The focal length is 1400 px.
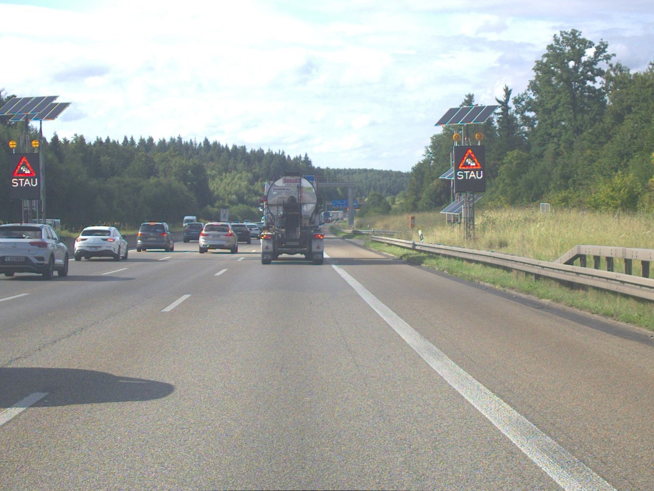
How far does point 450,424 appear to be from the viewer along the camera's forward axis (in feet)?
36.7

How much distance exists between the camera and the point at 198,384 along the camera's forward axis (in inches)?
553

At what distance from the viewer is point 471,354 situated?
1760 cm

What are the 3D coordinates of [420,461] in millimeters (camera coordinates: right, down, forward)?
(624, 1429, 9359)

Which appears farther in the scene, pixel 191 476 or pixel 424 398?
pixel 424 398

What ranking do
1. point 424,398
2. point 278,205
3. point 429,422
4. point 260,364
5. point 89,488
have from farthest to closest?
point 278,205 > point 260,364 > point 424,398 > point 429,422 > point 89,488

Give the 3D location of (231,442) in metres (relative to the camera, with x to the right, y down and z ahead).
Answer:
(-0.69, 1.42, 10.18)

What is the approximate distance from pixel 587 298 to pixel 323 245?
89.1ft

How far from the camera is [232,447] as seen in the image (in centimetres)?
992

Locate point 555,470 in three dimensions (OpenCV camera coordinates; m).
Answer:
(1.47, 1.44, 9.04)

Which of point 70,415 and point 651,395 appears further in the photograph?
point 651,395

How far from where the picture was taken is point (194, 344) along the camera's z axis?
61.4ft

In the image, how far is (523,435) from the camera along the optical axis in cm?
1055

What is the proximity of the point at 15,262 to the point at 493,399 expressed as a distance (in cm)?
2539

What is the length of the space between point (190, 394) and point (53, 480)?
4.68 m

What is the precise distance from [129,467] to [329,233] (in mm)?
46294

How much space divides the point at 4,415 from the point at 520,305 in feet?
57.6

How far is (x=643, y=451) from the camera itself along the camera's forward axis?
976cm

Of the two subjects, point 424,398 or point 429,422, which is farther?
point 424,398

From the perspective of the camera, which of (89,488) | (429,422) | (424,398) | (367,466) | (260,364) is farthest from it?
(260,364)

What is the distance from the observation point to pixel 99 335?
20137 mm

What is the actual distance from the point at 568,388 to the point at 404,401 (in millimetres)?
1967

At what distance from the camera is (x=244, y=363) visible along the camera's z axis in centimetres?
1622
